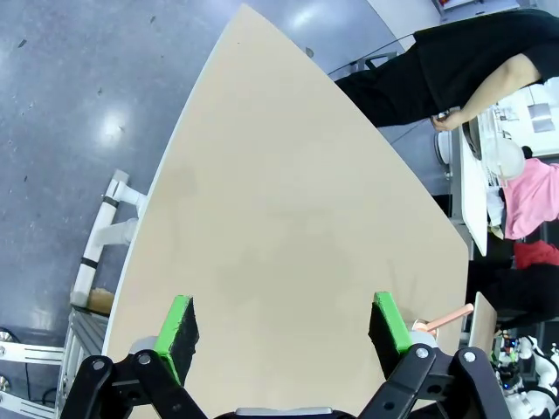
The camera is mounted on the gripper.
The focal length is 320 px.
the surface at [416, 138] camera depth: 107.6 inches.
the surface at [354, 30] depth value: 88.3 inches.
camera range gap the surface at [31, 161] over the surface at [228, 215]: 17.8 inches.
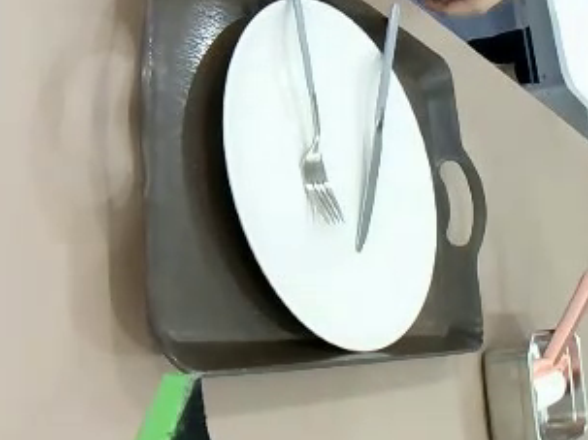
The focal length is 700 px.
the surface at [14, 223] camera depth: 12.3 inches.
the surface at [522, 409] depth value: 24.8 inches.
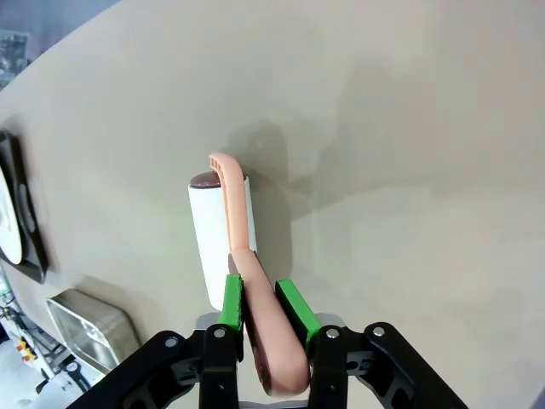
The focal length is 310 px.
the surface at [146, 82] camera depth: 9.4 inches.
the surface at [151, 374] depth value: 3.3 inches.
